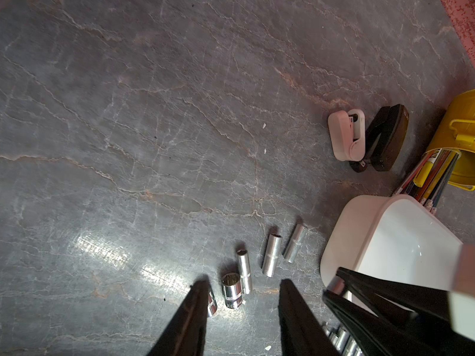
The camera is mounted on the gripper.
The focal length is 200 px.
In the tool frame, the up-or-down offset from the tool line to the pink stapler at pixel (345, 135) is 14 mm up.
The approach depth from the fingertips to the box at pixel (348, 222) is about 154 mm.
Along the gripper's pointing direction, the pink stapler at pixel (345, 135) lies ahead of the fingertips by 196 mm.
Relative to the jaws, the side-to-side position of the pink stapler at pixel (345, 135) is 135 mm right.
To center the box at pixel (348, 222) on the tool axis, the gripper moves 144 mm right and 87 mm down.
